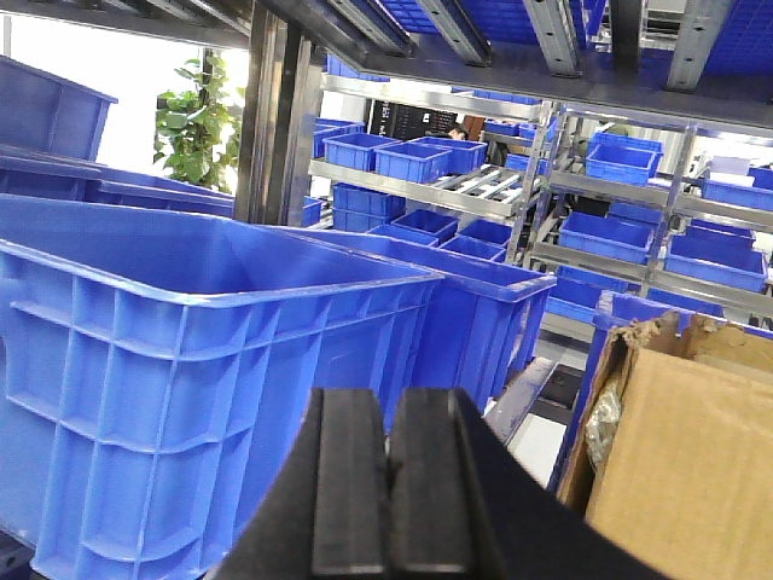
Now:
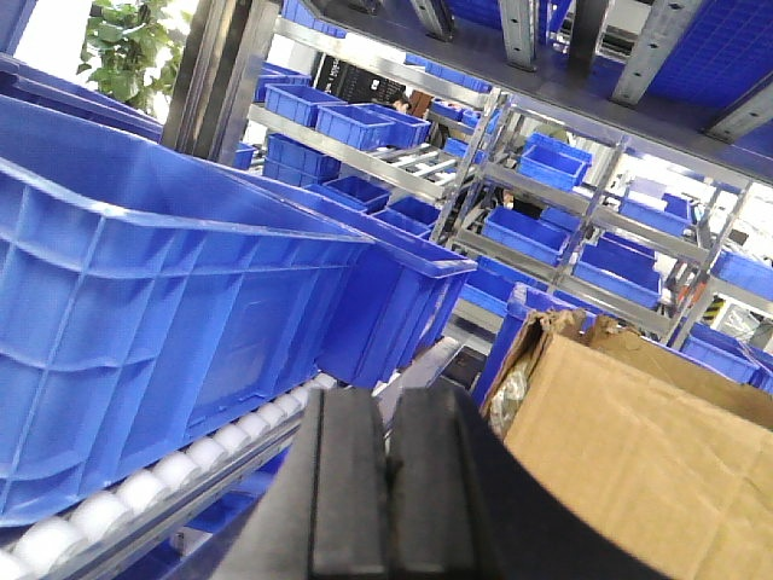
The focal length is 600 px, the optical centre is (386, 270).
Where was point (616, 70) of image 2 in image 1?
[666, 58]
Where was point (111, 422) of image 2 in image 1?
[221, 494]
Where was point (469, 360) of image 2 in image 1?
[566, 378]
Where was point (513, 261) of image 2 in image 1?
[598, 266]
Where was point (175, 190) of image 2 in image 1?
[252, 259]
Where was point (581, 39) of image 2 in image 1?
[623, 36]
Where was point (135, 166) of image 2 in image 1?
[213, 244]
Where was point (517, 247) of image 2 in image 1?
[599, 250]
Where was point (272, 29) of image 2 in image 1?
[320, 86]
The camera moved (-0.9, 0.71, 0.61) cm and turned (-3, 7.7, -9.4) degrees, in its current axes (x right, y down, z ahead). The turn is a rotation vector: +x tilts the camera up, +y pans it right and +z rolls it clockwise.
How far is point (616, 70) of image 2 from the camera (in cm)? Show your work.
In image 1: (666, 58)
Lens distortion: small
With the camera's turn undone = (666, 58) rotated by (3, -7.7, 9.4) degrees = (609, 76)
Shift in x = 609 − 616 = -7 px, too small to triangulate
Estimated depth ≈ 85.7 cm
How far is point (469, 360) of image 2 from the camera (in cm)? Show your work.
In image 1: (566, 378)
Lens distortion: small
With the camera's turn undone = (566, 378) rotated by (3, -7.7, 9.4) degrees = (464, 364)
Shift in x = 464 − 469 = -5 px, too small to triangulate
Estimated depth ≈ 101.0 cm
